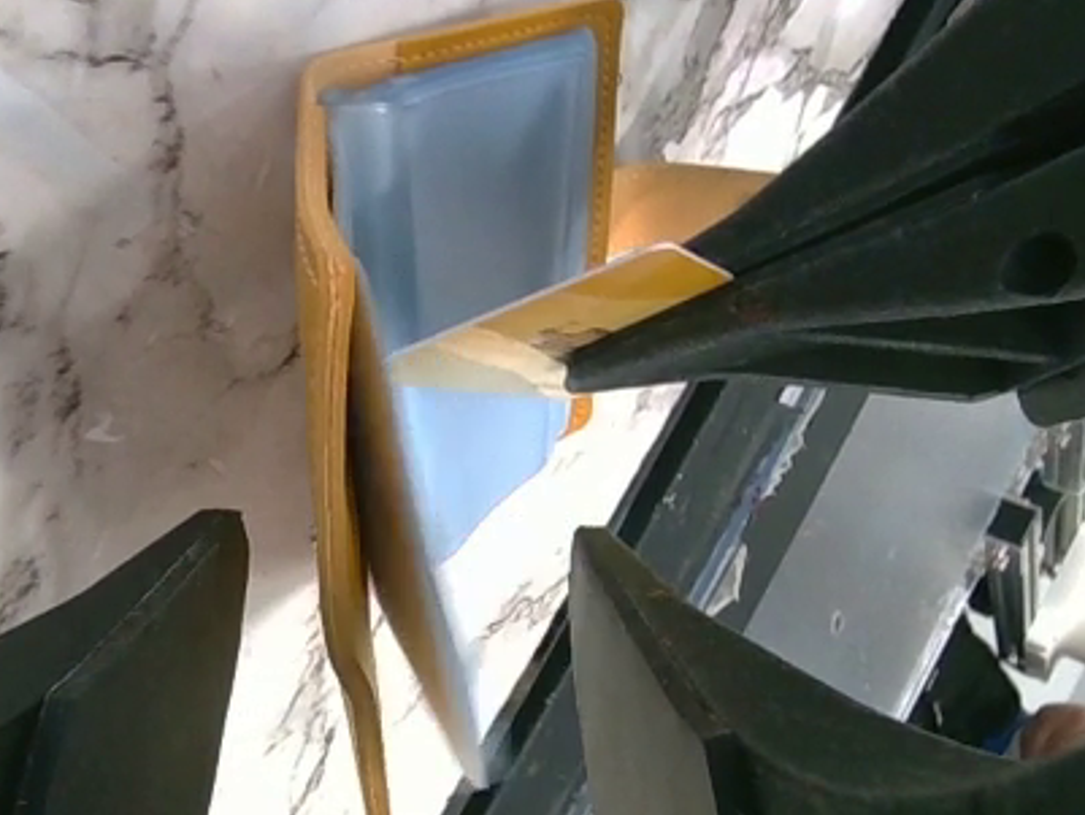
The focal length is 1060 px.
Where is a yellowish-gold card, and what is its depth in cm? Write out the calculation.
Position in the image: (510, 353)
Edges: (444, 389), (720, 271)
Size in the image = √((720 − 444)² + (389 − 271)²) = 300 px
Actual size ≈ 5.1 cm
Depth = focal length × actual size ÷ size in the image = 1060 × 5.1 ÷ 300 = 18.0 cm
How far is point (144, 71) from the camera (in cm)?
15.3
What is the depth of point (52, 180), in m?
0.148
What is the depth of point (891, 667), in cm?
69.3
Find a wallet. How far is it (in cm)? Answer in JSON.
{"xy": [464, 190], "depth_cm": 19.1}
